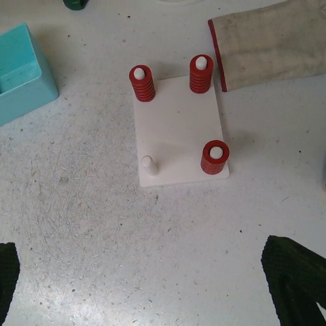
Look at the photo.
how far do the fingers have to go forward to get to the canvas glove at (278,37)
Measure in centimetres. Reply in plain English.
Along where the gripper points, the separation between its tips and the canvas glove at (278,37) is 35.2 cm.
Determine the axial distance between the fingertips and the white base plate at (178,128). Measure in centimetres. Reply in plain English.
In the pointing direction, the distance still to close between the jaws and the white base plate at (178,128) is 28.7 cm.
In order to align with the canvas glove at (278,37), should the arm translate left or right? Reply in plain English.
Measured against the claw, the canvas glove at (278,37) lies right.
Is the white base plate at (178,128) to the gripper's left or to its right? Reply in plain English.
From the hand's current position, the white base plate at (178,128) is to the right.
